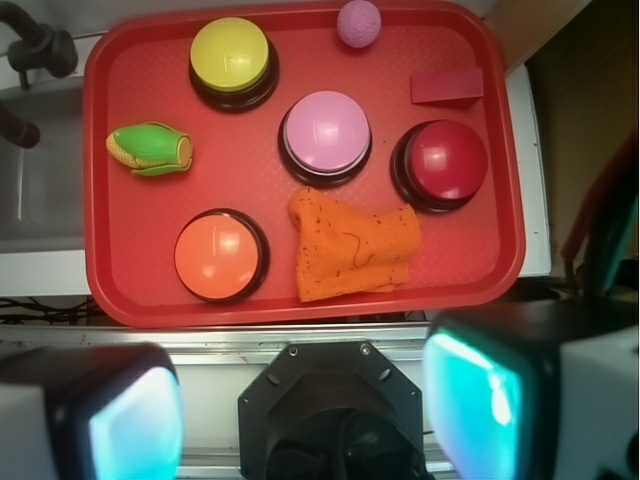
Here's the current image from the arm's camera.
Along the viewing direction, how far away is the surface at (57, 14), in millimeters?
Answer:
292 mm
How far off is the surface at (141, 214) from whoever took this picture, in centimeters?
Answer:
30.6 cm
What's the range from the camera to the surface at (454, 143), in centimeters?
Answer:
27.8 cm
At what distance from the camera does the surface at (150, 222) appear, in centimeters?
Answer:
30.6 cm
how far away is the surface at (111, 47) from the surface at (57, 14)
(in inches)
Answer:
2.6 in
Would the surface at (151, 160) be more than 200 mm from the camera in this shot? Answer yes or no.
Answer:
yes
